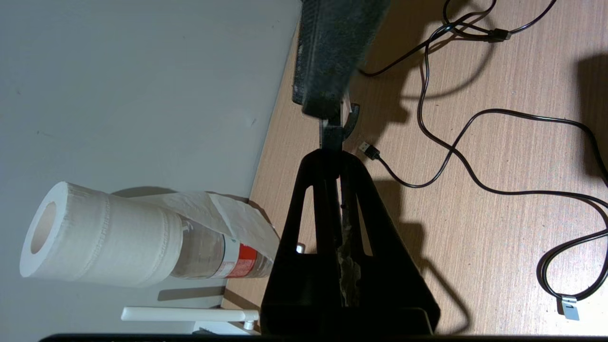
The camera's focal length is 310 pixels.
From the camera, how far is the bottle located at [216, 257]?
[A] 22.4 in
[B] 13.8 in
B
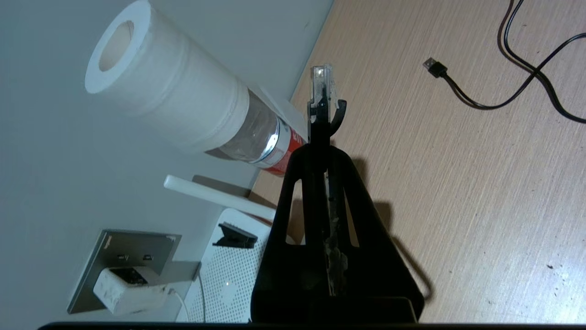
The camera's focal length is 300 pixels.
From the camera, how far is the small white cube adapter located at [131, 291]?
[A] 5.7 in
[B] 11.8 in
B
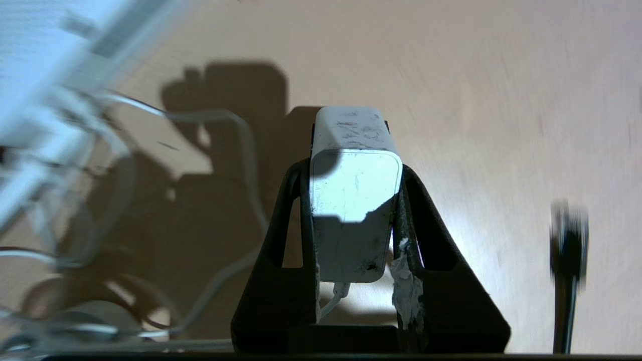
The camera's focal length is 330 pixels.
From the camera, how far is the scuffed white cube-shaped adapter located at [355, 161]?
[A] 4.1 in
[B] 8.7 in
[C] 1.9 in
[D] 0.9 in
A
